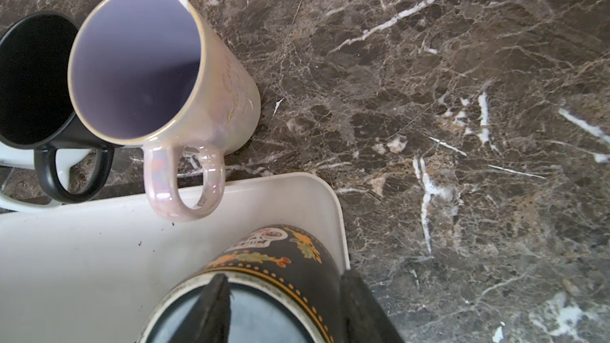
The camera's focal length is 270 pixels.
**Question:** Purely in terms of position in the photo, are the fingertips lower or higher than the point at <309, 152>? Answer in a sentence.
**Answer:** The fingertips are lower in the photo.

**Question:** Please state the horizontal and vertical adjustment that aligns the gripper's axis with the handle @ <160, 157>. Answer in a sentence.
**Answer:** I'd say 7.0 centimeters to the left and 0.7 centimeters up.

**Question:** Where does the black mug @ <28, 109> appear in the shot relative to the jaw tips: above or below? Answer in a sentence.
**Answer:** The black mug @ <28, 109> appears above the jaw tips in the shot.

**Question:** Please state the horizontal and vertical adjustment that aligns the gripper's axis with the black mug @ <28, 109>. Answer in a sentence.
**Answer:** I'd say 19.4 centimeters to the left and 1.2 centimeters up.

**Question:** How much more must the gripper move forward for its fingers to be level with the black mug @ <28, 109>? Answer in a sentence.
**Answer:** It's 13.0 centimeters.

